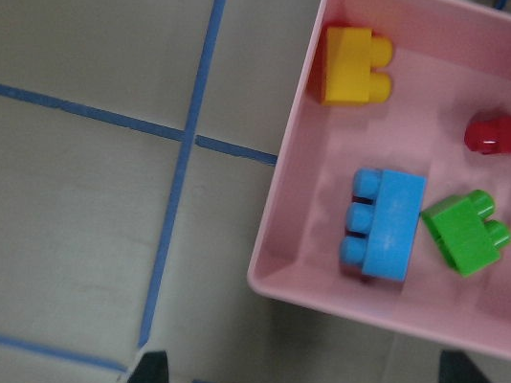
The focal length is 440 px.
Q1. From the camera's view, which of the two is not the rightmost: the red block at pixel (502, 135) or the blue block at pixel (381, 223)?
A1. the blue block

Q2. Suppose I mirror this picture across its horizontal axis. Would the blue block at pixel (381, 223) then appear on the right or left?
A2. right

